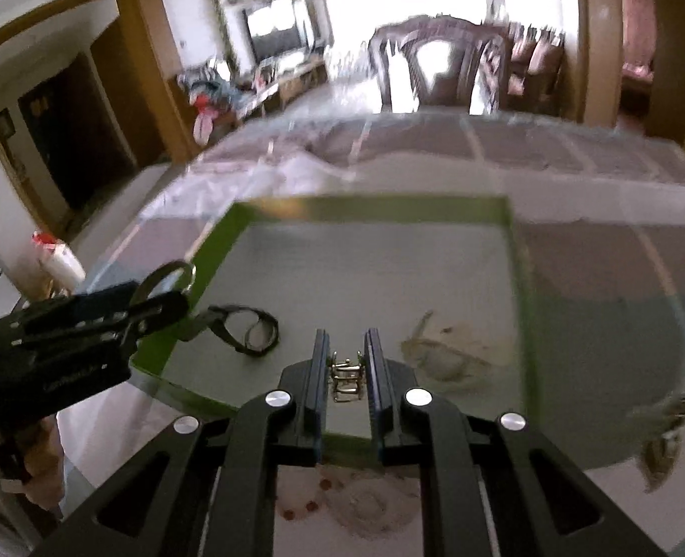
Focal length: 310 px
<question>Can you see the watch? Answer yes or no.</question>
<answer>Yes</answer>
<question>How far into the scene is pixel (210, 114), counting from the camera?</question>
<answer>Roughly 247.8 centimeters</answer>
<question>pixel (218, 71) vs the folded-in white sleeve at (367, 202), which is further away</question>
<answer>Folded-in white sleeve not found</answer>
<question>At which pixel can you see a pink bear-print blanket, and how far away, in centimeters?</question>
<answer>No pink bear-print blanket in this image</answer>
